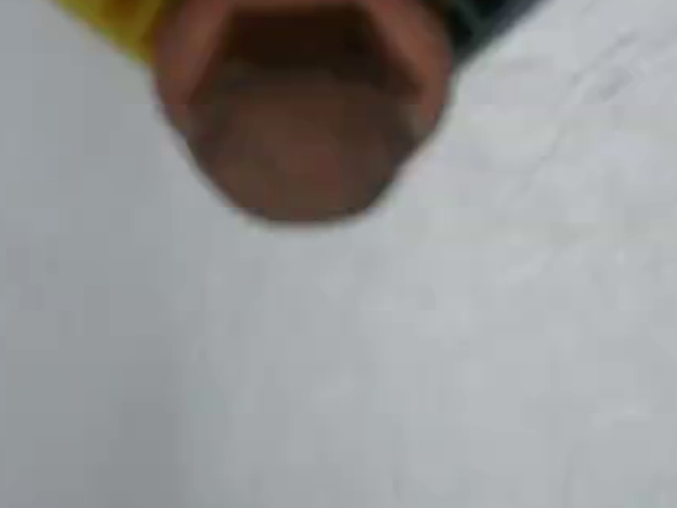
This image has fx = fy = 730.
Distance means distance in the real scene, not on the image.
Prompt: How far does the point at (537, 455) sit from the point at (123, 383)? A rough figure will do.
Response: Roughly 163 mm

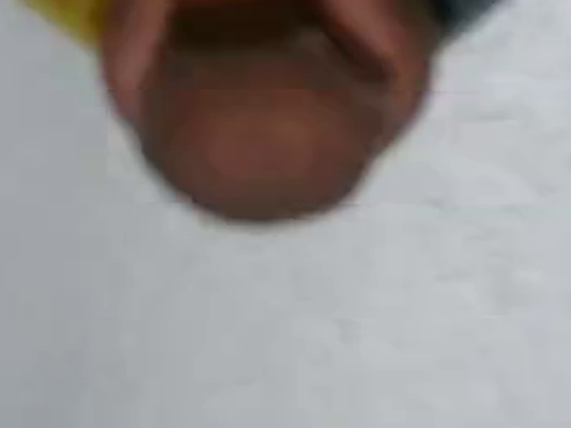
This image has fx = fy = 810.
Prompt: How far does the point at (557, 328) sit from the point at (217, 271)? A rough figure will do.
Response: Roughly 128 mm

